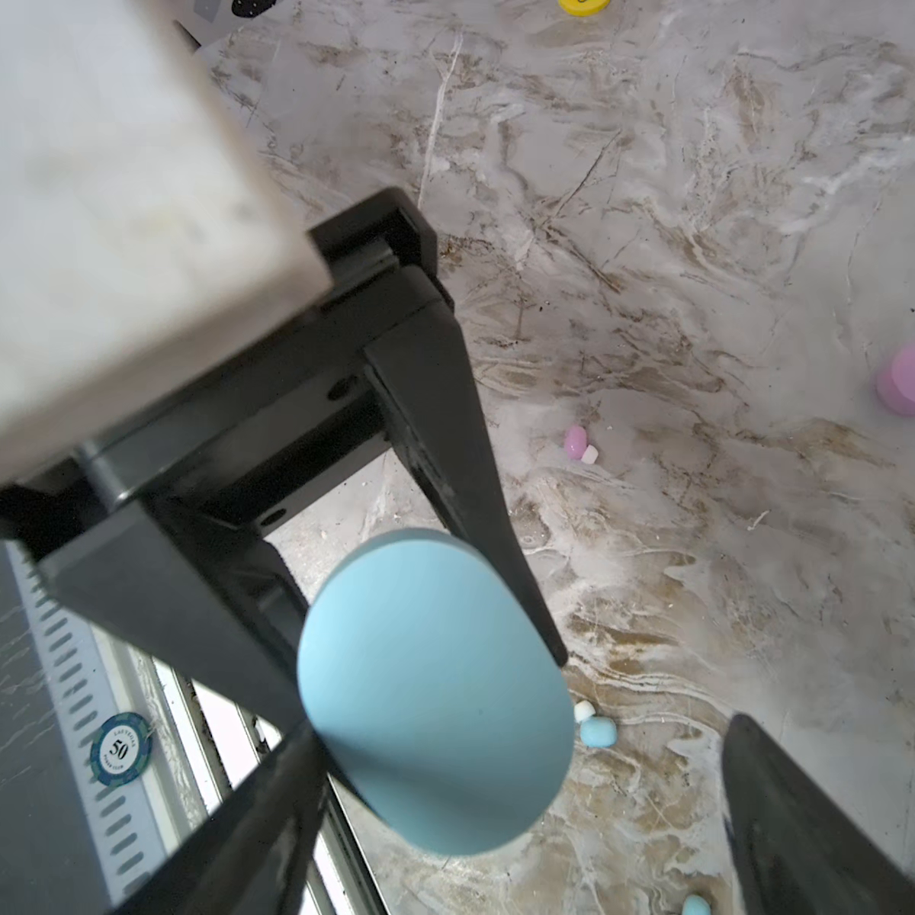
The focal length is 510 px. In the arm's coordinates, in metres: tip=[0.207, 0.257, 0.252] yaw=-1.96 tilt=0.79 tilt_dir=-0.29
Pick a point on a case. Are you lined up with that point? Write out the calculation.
Case: pixel (438, 696)
Where the gripper would land if lowered straight down: (520, 745)
Error right in the image ~ -0.014 m
Error up in the image ~ 0.008 m
Image right, in the arm's axes = (cos(yaw), sin(yaw)) = (cos(-1.96), sin(-1.96)) = (-0.379, -0.925)
Image up, in the arm's axes = (-sin(yaw), cos(yaw)) = (0.925, -0.379)
Move = error right * image right + error up * image up = -0.014 * (-0.379, -0.925) + 0.008 * (0.925, -0.379) = (0.013, 0.010) m
Goal = tip + move = (0.207, 0.257) + (0.013, 0.010) = (0.220, 0.267) m
Distance to move = sqrt(0.013**2 + 0.010**2) = 0.016 m
Lined up (within 0.02 m)? 0.016 < 0.02, so yes
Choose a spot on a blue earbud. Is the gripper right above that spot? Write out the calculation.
Blue earbud: pixel (595, 730)
Where the gripper would land if lowered straight down: (520, 745)
Error right in the image ~ 0.021 m
Error up in the image ~ -0.032 m (as if seen from straight overhead; perspective puts the point's pixel above the landing spot)
Image right, in the arm's axes = (cos(yaw), sin(yaw)) = (cos(-1.96), sin(-1.96)) = (-0.379, -0.925)
Image up, in the arm's axes = (-sin(yaw), cos(yaw)) = (0.925, -0.379)
Move = error right * image right + error up * image up = 0.021 * (-0.379, -0.925) + (-0.032) * (0.925, -0.379) = (-0.038, -0.007) m
Goal = tip + move = (0.207, 0.257) + (-0.038, -0.007) = (0.169, 0.250) m
Distance to move = sqrt((-0.038)**2 + (-0.007)**2) = 0.039 m
Lined up (within 0.02 m)? 0.039 >= 0.02, so no
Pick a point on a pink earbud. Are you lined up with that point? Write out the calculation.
Pink earbud: pixel (576, 443)
Where the gripper would land if lowered straight down: (520, 745)
Error right in the image ~ 0.016 m
Error up in the image ~ 0.131 m
Image right, in the arm's axes = (cos(yaw), sin(yaw)) = (cos(-1.96), sin(-1.96)) = (-0.379, -0.925)
Image up, in the arm's axes = (-sin(yaw), cos(yaw)) = (0.925, -0.379)
Move = error right * image right + error up * image up = 0.016 * (-0.379, -0.925) + 0.131 * (0.925, -0.379) = (0.115, -0.064) m
Goal = tip + move = (0.207, 0.257) + (0.115, -0.064) = (0.322, 0.193) m
Distance to move = sqrt(0.115**2 + (-0.064)**2) = 0.132 m
Lined up (within 0.02 m)? 0.132 >= 0.02, so no
